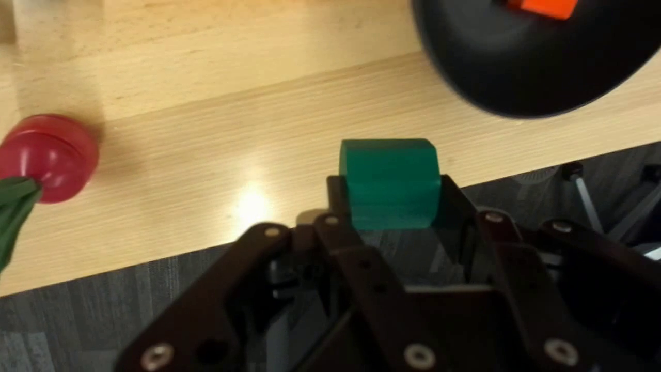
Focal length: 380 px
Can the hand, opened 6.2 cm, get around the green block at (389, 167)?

Yes.

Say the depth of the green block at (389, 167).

14.8 cm.

